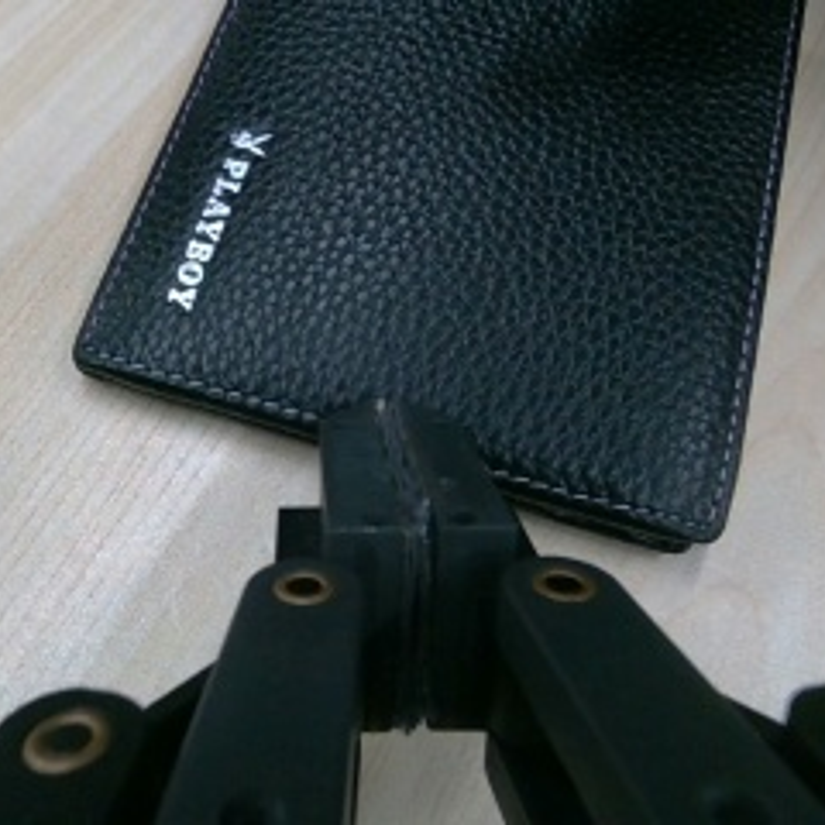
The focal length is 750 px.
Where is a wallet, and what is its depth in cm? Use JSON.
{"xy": [452, 228], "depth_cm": 11.9}
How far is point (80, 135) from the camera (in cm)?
13.5
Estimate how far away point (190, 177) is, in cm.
12.2
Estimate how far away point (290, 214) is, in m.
0.120
